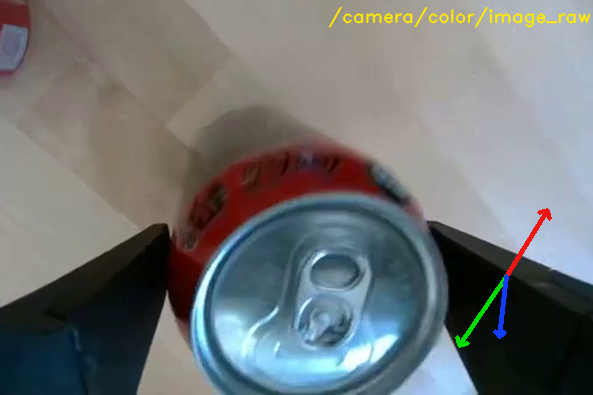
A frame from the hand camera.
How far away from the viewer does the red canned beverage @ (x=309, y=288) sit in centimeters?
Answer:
8.7 cm
